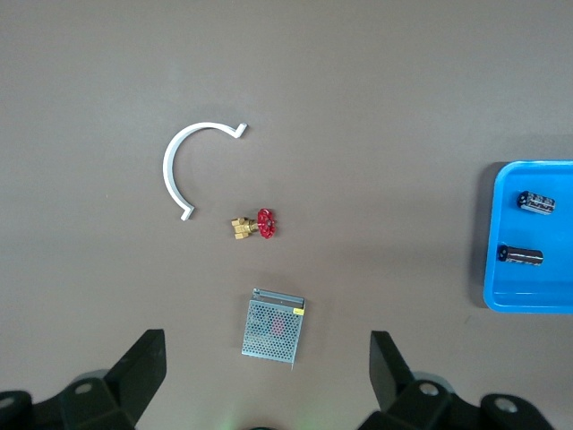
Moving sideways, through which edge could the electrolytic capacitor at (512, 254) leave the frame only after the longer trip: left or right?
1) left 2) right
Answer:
1)
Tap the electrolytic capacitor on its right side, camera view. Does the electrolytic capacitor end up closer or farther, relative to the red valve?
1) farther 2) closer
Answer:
2)
